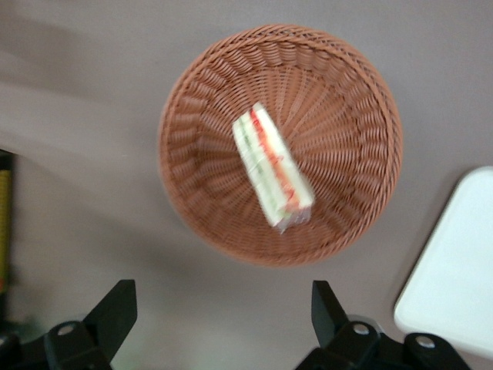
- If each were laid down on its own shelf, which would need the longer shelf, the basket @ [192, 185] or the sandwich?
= the basket
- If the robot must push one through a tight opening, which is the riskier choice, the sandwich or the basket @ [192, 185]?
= the basket
